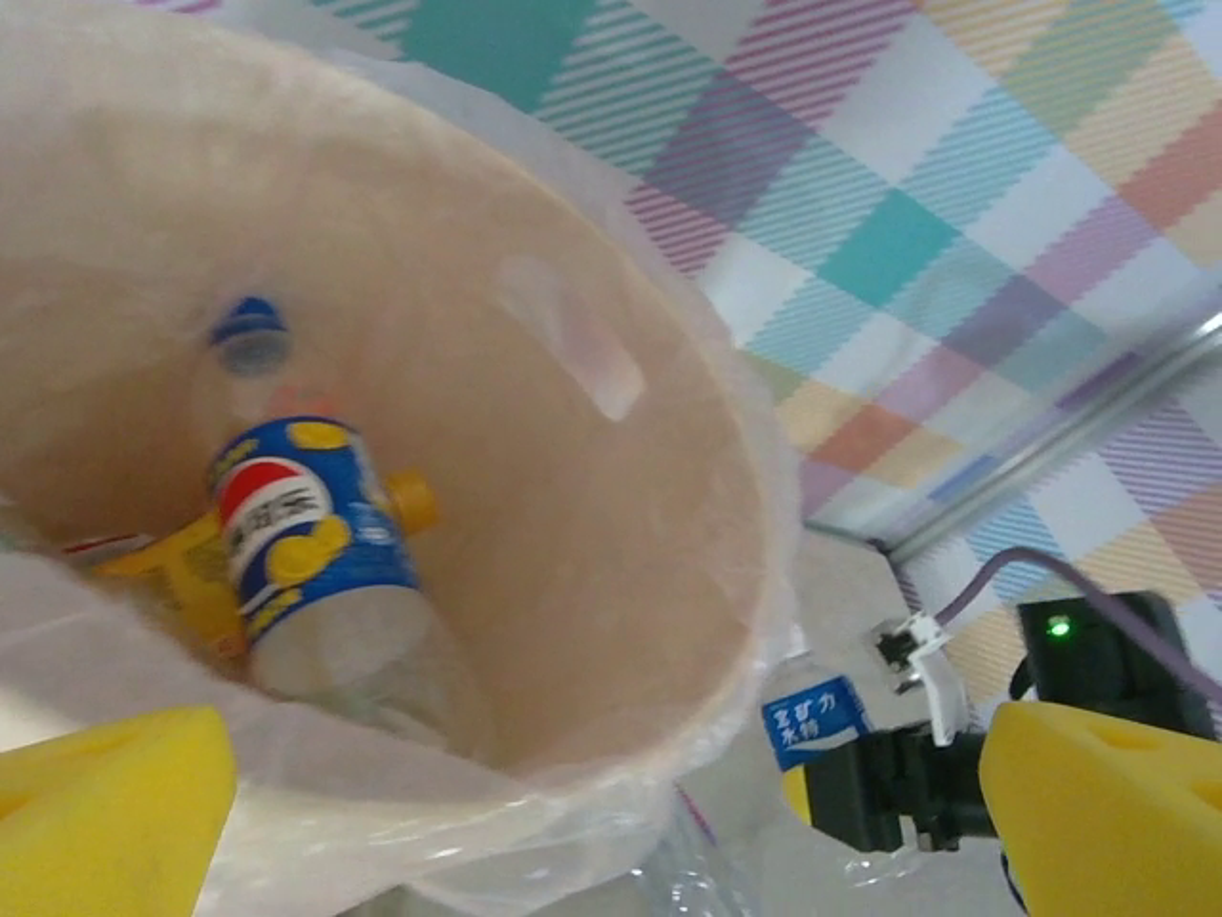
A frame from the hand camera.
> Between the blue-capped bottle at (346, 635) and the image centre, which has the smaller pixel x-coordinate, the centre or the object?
The object.
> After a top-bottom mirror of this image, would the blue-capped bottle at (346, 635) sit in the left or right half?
Left.
